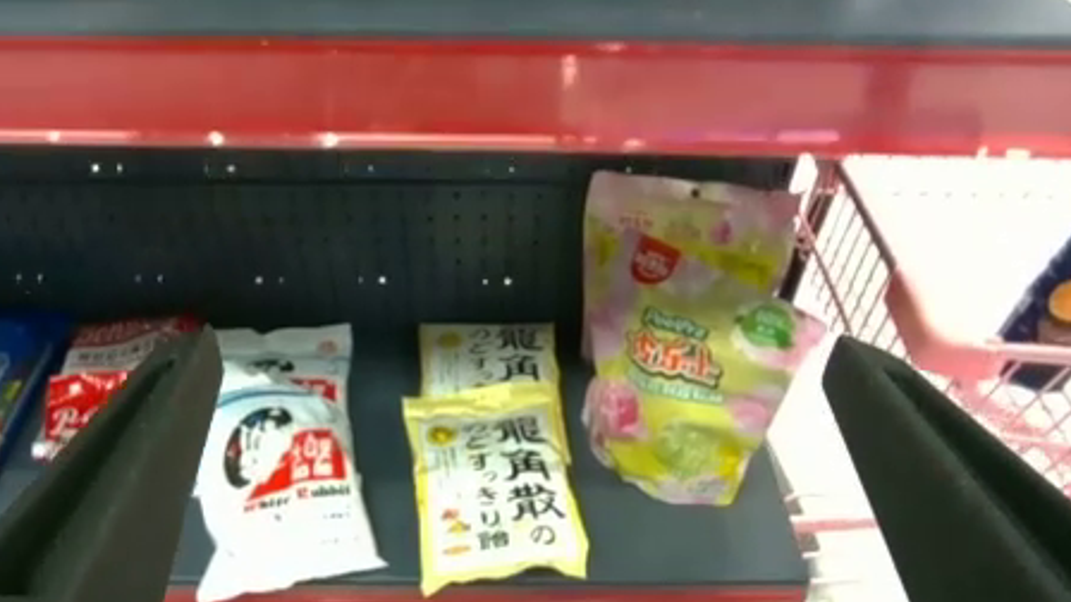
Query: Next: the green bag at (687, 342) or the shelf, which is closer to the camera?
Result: shelf
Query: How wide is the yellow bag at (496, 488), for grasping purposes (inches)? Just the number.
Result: 4.6
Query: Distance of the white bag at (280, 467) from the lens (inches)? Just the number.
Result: 23.8
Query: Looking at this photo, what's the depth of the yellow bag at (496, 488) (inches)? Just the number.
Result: 24.5
